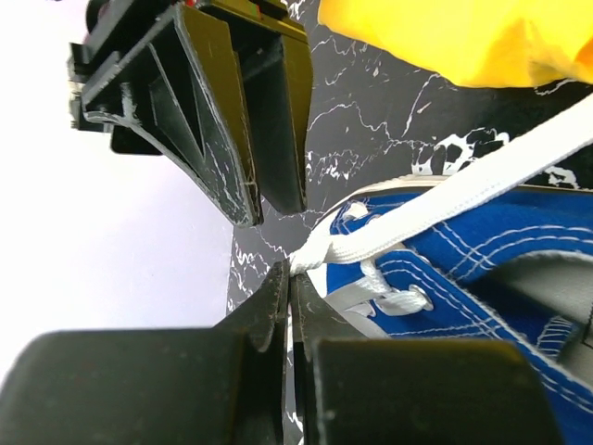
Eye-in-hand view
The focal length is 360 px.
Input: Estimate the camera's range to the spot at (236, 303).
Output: around 0.622 meters
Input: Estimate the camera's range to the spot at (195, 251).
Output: around 0.677 meters
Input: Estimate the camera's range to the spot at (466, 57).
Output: around 0.147 meters
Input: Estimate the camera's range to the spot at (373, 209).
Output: around 0.167 meters
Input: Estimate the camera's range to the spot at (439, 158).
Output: around 0.189 meters
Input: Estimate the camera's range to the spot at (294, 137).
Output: around 0.156 meters
